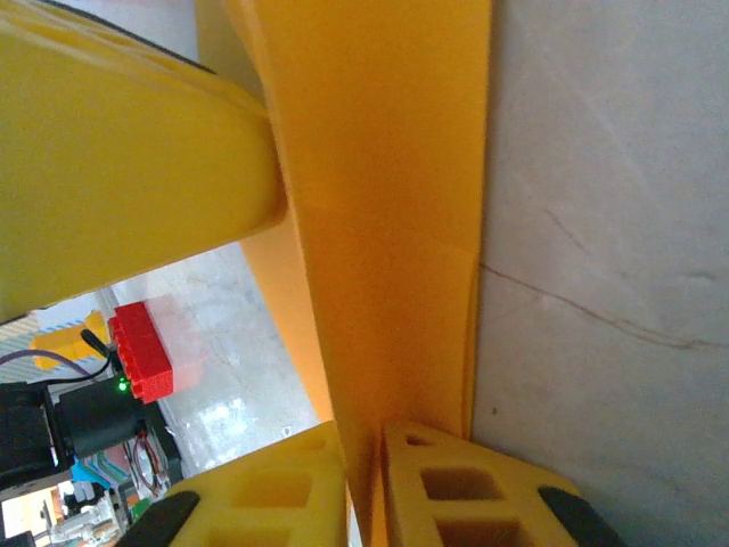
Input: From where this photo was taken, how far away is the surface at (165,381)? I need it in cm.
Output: 29.7 cm
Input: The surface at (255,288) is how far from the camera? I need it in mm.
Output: 144 mm
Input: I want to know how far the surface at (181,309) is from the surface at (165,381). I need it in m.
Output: 0.092 m
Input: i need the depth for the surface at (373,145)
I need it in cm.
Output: 6.6 cm
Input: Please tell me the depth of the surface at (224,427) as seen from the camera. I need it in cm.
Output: 21.9 cm
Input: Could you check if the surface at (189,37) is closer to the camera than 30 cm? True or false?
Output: true
